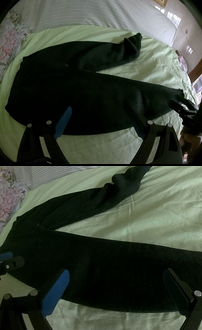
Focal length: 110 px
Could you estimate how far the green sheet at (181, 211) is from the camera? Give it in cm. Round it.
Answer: 20
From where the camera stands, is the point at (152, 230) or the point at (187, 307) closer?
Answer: point at (187, 307)
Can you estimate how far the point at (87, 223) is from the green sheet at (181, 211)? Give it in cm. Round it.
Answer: 24
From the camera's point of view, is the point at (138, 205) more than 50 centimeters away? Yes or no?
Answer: No
